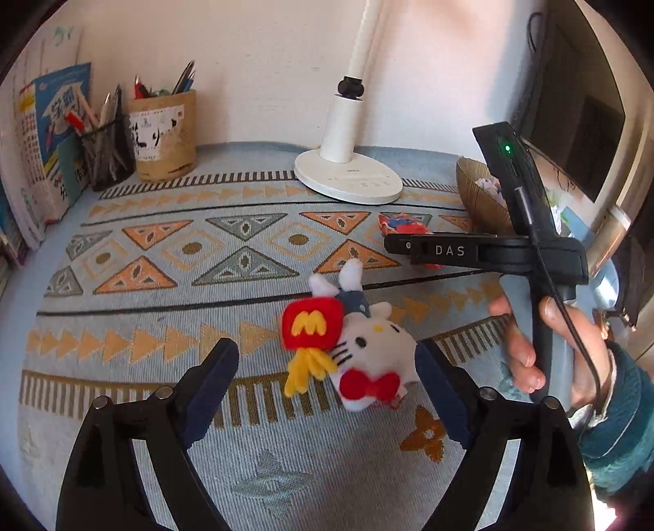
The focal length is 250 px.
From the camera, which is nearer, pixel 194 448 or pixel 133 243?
pixel 194 448

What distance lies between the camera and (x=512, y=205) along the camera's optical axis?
0.122m

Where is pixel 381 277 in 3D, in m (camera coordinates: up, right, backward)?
(-0.005, 0.051, -0.219)

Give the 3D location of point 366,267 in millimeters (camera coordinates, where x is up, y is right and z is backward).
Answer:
(4, 38, -224)

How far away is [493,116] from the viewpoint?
0.398m

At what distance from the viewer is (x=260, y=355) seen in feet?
0.495

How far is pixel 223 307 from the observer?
17.0 centimetres

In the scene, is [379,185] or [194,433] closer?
[194,433]

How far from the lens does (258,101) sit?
312mm

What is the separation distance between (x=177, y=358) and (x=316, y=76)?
40.4 centimetres

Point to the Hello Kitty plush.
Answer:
(364, 347)

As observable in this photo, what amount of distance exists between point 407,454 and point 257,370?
0.108 metres

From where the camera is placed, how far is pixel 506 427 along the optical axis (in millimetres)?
50

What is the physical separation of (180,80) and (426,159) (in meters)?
0.461

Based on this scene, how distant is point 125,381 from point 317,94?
1.407ft

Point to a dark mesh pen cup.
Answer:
[107,155]

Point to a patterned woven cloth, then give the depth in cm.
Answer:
[164, 262], 18.6 cm

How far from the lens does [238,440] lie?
110mm

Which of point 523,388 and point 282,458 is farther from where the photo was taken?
point 523,388

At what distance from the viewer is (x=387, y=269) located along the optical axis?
0.746 feet

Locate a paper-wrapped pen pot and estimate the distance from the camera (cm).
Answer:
[164, 135], 23.0 cm
